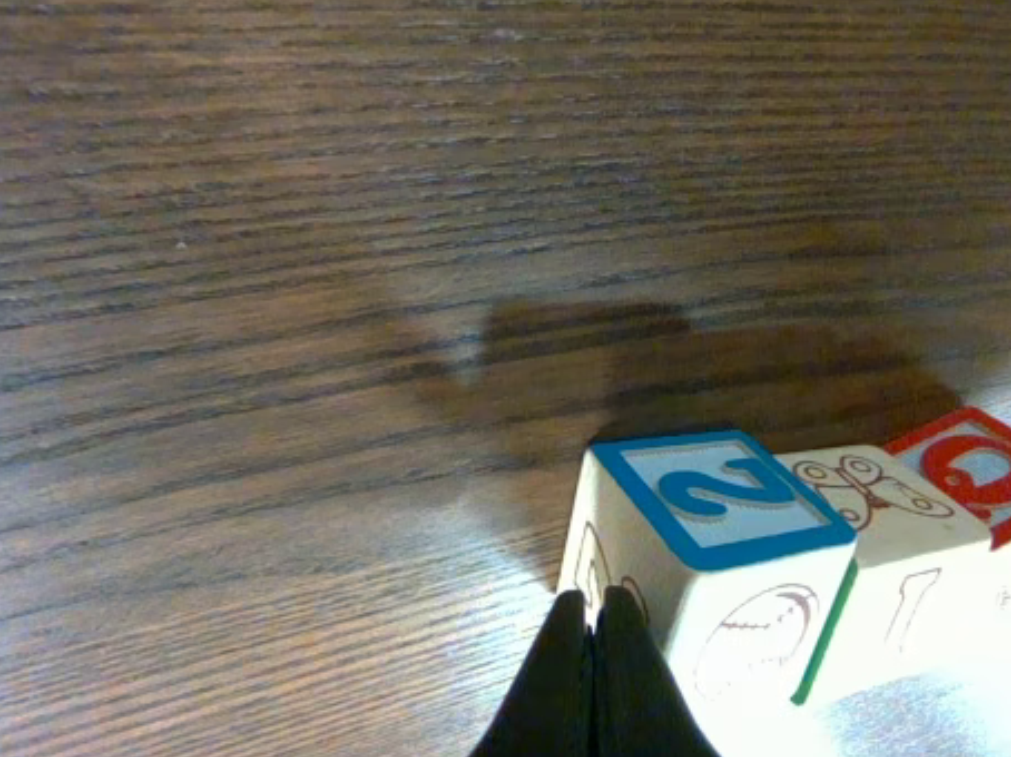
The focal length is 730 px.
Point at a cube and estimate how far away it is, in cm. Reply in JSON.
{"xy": [700, 528], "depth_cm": 9.5}
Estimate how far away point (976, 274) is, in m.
0.133
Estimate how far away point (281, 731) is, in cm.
10.9
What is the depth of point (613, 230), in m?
0.096
